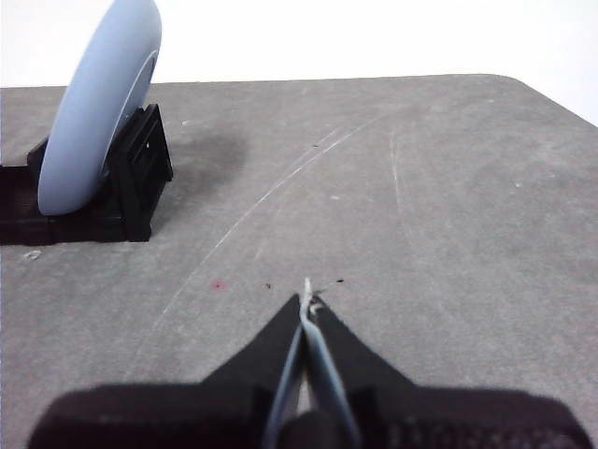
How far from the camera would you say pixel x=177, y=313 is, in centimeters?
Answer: I'd say 28.4cm.
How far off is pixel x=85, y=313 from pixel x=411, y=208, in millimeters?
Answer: Around 279mm, point to point.
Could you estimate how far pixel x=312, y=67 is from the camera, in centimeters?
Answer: That's 73.4cm.
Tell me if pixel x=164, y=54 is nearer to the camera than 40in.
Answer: Yep.
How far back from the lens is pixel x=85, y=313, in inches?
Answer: Around 11.2in.
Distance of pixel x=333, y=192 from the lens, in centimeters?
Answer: It's roughly 41.9cm from the lens.
